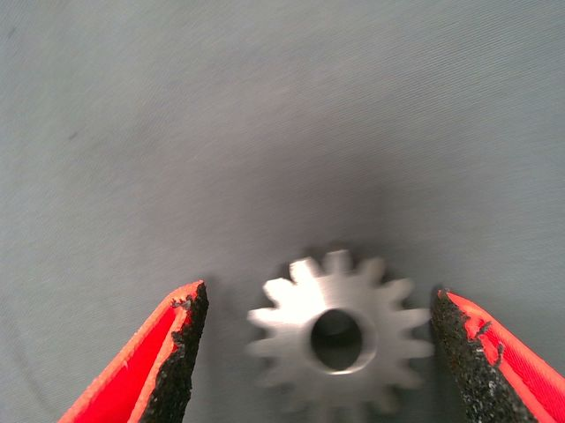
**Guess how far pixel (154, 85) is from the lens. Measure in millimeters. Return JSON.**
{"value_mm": 109}

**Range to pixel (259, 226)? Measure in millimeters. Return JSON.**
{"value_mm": 109}

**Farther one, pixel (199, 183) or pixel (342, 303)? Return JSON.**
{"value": "pixel (199, 183)"}

